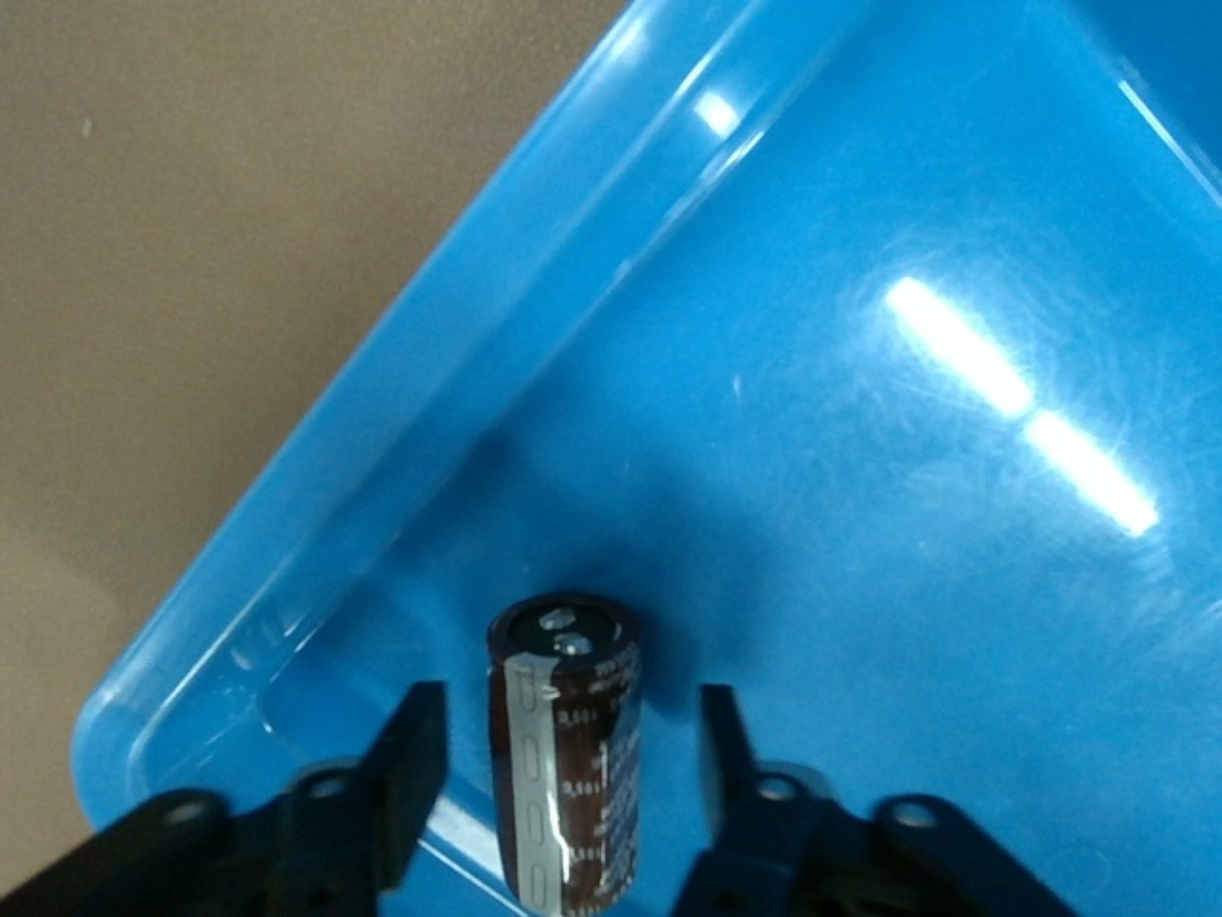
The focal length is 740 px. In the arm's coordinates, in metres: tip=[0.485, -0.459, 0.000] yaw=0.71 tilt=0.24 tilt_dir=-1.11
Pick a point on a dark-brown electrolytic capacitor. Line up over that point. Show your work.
Dark-brown electrolytic capacitor: pixel (566, 765)
Where the gripper would land: (570, 746)
Gap right in the image ≈ 0.002 m
Gap up in the image ≈ 0.016 m (measured parallel to the ground, though from here the point appears below the landing spot)
Image right, in the arm's axes = (cos(yaw), sin(yaw)) = (cos(0.71), sin(0.71)) = (0.758, 0.652)
Image up, in the arm's axes = (-sin(yaw), cos(yaw)) = (-0.652, 0.758)
Move = gap right · image right + gap up · image up = 0.002 · (0.758, 0.652) + 0.016 · (-0.652, 0.758) = (-0.009, 0.013) m
Target = tip + move = (0.485, -0.459) + (-0.009, 0.013) = (0.476, -0.446) m
Distance to move = √((-0.009)² + 0.013²) = 0.016 m
Lined up before the move (within 0.02 m)? 0.016 < 0.02, so yes
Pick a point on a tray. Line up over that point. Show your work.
Tray: pixel (917, 383)
Where the gripper would land: (570, 746)
Gap right in the image ≈ 0.068 m
Gap up in the image ≈ 0.080 m
Image right, in the arm's axes = (cos(yaw), sin(yaw)) = (cos(0.71), sin(0.71)) = (0.758, 0.652)
Image up, in the arm's axes = (-sin(yaw), cos(yaw)) = (-0.652, 0.758)
Move = gap right · image right + gap up · image up = 0.068 · (0.758, 0.652) + 0.080 · (-0.652, 0.758) = (-0.001, 0.105) m
Target = tip + move = (0.485, -0.459) + (-0.001, 0.105) = (0.484, -0.354) m
Distance to move = √((-0.001)² + 0.105²) = 0.105 m
Lined up before the move (within 0.02 m)? 0.105 ≥ 0.02, so no
